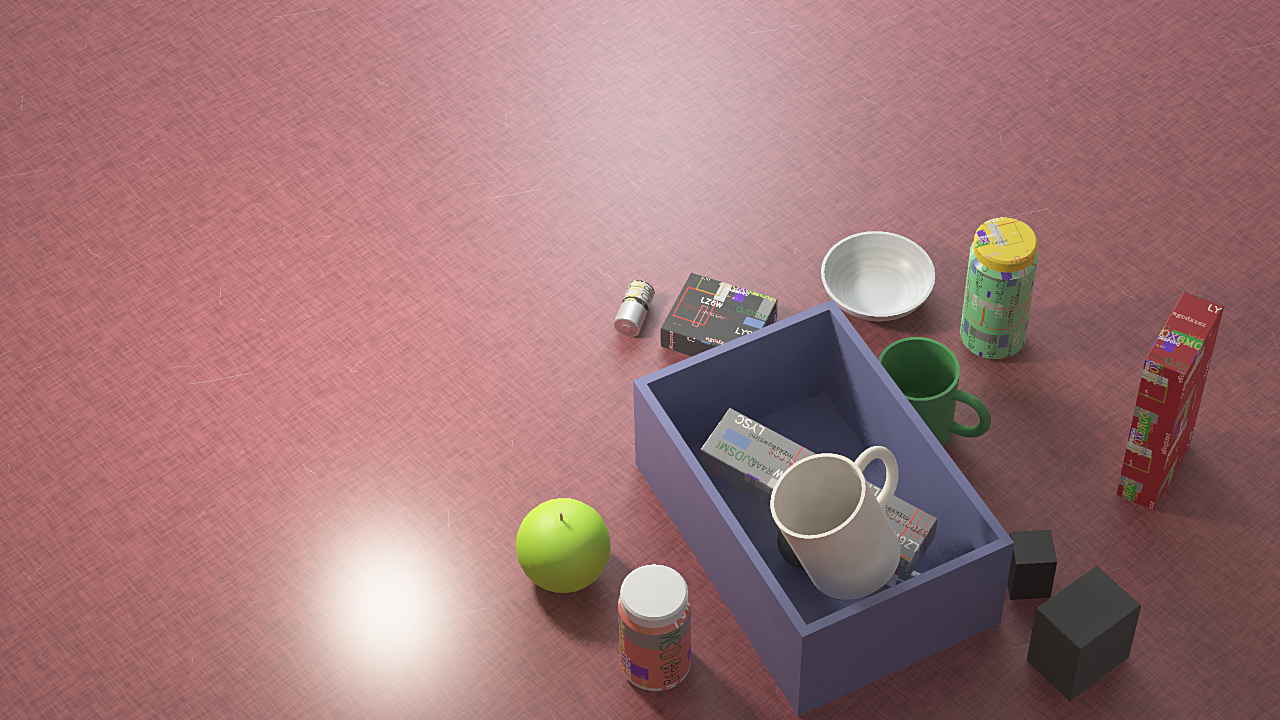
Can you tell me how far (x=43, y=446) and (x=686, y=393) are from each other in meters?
0.59

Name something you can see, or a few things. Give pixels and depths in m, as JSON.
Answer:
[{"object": "block", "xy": [1032, 565], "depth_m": 2.168}]

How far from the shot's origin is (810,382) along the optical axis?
2.33m

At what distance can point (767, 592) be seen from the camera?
82.07 inches

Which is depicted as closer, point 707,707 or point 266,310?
point 707,707

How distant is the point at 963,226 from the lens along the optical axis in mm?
2486

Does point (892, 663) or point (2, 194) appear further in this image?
point (2, 194)

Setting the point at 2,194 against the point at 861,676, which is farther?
the point at 2,194

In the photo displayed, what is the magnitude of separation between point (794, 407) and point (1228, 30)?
27.01 inches

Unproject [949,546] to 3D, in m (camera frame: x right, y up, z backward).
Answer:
(0.269, -0.162, -2.210)

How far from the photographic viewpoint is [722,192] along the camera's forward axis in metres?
2.52

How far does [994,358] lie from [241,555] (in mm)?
714

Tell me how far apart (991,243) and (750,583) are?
403 millimetres

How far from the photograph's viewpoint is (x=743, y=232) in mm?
2486

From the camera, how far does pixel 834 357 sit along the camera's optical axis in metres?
2.30

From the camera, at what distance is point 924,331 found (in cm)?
240.2

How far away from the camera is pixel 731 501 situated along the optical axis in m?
2.27

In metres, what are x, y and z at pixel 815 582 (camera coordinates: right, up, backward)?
(0.146, -0.185, -2.112)
